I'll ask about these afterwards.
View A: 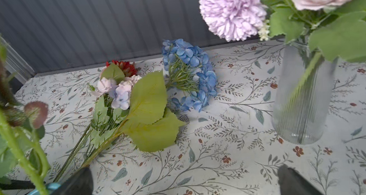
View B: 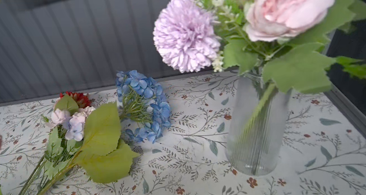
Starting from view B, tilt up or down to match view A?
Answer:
down
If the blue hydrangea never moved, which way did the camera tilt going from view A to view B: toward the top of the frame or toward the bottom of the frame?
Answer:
toward the top of the frame
